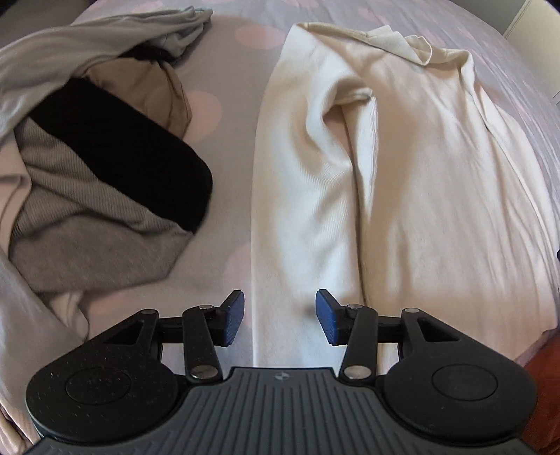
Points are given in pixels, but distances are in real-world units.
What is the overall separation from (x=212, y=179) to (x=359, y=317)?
0.163 meters

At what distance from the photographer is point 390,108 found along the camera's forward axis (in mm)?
248

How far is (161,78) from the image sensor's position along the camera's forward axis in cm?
20.7

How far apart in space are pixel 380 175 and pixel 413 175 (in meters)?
0.039

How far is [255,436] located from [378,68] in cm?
37.3

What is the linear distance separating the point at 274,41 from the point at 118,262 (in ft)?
1.027

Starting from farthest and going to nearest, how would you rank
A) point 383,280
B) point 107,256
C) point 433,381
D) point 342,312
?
point 383,280 → point 107,256 → point 342,312 → point 433,381

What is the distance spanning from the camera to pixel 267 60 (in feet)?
0.848

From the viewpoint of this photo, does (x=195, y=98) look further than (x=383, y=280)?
Yes

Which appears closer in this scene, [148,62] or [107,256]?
[107,256]

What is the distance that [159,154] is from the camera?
18.0 cm

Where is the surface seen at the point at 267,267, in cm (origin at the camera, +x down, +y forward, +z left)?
(2.4, 19.0, 0.8)

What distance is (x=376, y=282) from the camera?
7.45 inches

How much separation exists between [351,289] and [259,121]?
169 millimetres

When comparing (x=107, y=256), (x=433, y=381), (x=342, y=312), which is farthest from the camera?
(x=107, y=256)

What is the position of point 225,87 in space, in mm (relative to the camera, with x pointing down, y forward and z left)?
(-154, 240, 56)

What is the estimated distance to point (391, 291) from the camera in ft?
0.618

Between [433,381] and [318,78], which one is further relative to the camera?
[318,78]

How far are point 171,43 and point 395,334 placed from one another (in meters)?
0.327

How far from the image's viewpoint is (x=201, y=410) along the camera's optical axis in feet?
0.152

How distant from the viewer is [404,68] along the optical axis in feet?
0.929

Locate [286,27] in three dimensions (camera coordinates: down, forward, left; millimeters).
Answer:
(-296, 287, -11)

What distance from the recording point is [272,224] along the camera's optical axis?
19.9cm
